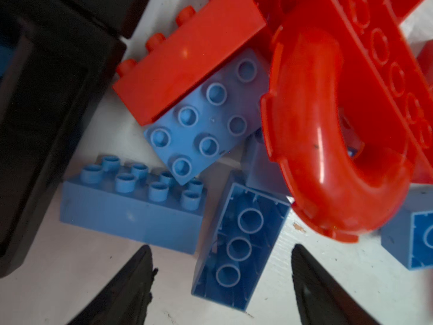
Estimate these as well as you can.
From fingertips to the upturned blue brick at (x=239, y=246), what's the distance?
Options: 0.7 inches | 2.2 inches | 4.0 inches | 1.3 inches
0.7 inches

